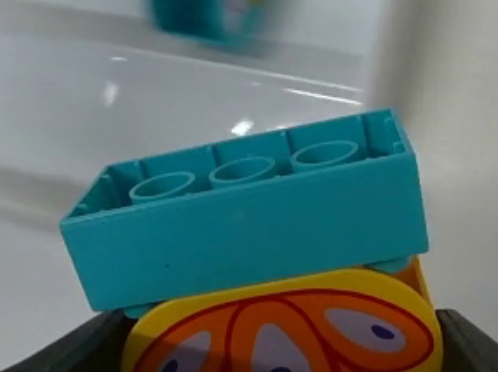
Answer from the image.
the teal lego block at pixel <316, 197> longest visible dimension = 2.5 inches
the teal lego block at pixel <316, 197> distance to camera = 4.6 inches
